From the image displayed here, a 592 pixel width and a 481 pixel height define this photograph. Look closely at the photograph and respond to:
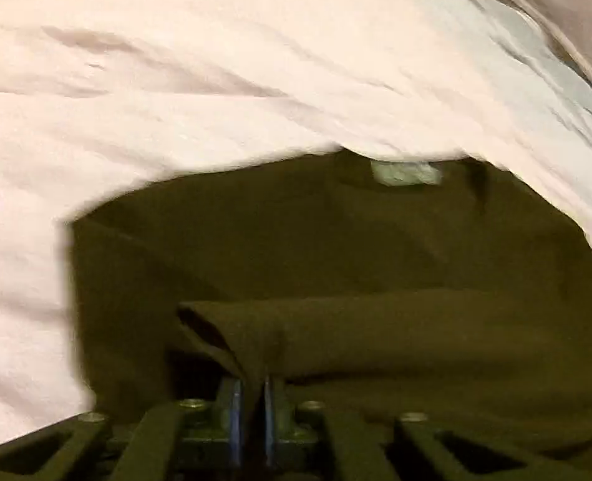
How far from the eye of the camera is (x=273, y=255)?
0.269 metres

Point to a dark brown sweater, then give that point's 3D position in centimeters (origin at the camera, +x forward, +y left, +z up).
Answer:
(388,251), at (29.5, -5.9, -0.7)

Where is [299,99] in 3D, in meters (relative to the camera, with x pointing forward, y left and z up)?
(0.376, -0.004, 0.117)

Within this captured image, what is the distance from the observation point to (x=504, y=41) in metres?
0.679

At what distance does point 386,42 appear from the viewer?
502 millimetres

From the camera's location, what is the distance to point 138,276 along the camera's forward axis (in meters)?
0.226

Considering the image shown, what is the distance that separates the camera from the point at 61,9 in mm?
368

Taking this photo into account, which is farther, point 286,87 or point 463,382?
point 286,87

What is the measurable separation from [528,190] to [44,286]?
375 mm

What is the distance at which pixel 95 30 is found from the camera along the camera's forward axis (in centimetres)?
35.9

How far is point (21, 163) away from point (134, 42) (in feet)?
0.537

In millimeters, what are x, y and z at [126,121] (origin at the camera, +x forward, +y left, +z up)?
(306, 117, 86)

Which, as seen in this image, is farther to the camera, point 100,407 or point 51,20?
point 51,20

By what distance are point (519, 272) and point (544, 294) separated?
1.06 inches

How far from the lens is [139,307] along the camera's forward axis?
0.711 ft

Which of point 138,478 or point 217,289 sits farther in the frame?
point 217,289

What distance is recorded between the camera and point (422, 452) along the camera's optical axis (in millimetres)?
79

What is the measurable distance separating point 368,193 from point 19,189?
228mm
